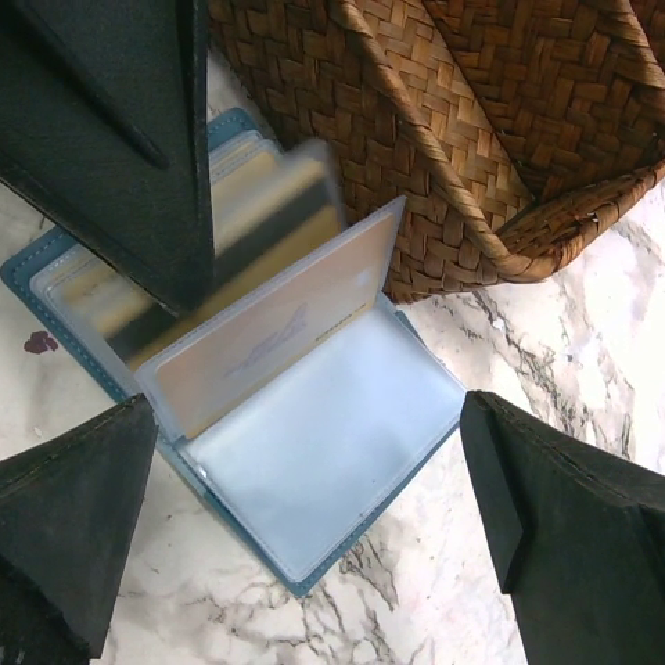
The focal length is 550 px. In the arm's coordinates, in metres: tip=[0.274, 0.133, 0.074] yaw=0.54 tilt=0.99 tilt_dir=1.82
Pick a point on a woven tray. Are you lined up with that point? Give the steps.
Woven tray: pixel (521, 121)
Where the gripper would land, going straight down: (256, 398)
Gap right in the image: about 0.115 m
Gap up in the image: about 0.119 m
Image right, in the arm's axes = (cos(yaw), sin(yaw)) = (cos(0.54), sin(0.54)) = (0.858, 0.514)
Image up, in the arm's axes = (-sin(yaw), cos(yaw)) = (-0.514, 0.858)
Move = gap right * image right + gap up * image up = 0.115 * (0.858, 0.514) + 0.119 * (-0.514, 0.858) = (0.038, 0.161) m
Target = tip + move = (0.274, 0.133) + (0.038, 0.161) = (0.312, 0.294) m
Distance to move = sqrt(0.038^2 + 0.161^2) = 0.165 m
Lined up (within 0.02 m)? 0.165 >= 0.02, so no
